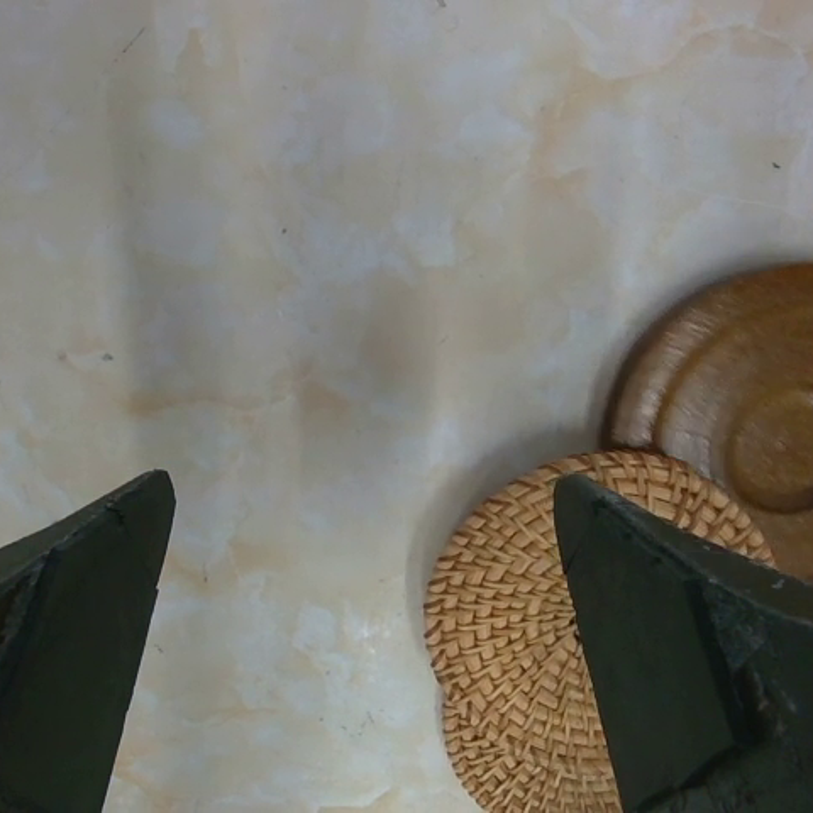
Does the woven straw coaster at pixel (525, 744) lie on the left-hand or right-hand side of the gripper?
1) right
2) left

1

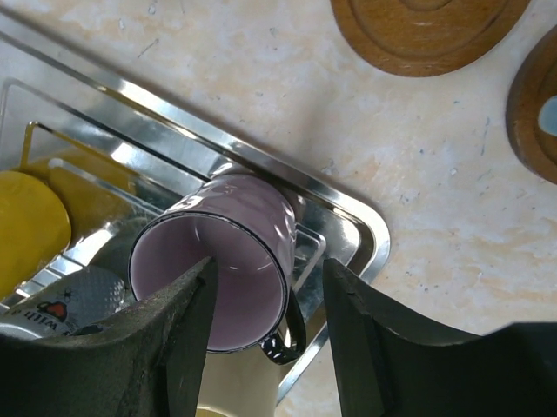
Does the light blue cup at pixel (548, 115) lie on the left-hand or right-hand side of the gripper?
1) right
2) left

1

